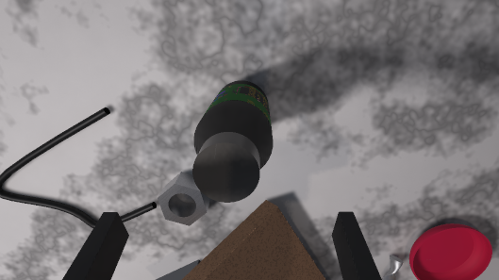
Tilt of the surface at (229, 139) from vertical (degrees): 1°
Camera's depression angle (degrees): 67°
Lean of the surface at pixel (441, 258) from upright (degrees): 90°
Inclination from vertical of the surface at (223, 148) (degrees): 89°
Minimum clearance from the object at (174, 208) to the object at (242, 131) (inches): 2.2 in
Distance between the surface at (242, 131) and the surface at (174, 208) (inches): 5.8 in
